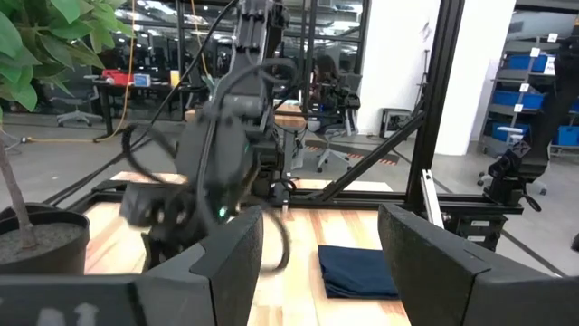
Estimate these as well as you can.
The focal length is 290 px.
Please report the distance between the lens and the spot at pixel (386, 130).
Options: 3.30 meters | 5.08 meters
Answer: 5.08 meters
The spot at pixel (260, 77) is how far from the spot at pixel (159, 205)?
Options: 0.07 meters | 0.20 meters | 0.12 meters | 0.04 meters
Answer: 0.20 meters
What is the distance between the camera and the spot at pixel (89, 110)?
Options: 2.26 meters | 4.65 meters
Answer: 4.65 meters
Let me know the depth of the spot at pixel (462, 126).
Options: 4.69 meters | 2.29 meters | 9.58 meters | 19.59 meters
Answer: 4.69 meters
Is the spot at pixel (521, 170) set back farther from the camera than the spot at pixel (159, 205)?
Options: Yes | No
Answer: Yes
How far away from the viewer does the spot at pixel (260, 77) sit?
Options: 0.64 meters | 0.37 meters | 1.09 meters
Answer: 0.37 meters
